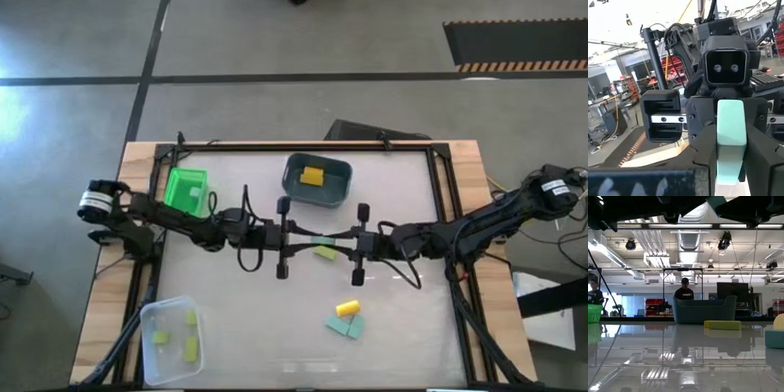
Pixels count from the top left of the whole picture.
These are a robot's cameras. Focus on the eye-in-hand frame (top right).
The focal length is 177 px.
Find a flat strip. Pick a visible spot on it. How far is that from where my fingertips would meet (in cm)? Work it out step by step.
Where the fingertips would meet: pixel (729, 130), depth ≈ 11.0 cm
Flat strip: pixel (730, 130), depth ≈ 9.3 cm
Forward = object depth − fingertip depth = 9.3 − 11.0 = -1.7 cm
Right of the fingertips ≈ -0.1 cm
Down from the fingertips ≈ -0.3 cm
Straight-line distance = √(forward² + right² + down²) = √((-1.7)² + (-0.1)² + (-0.3)²) = 1.7 cm
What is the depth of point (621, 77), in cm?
498.3
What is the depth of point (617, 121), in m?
4.011
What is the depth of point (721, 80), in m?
0.197
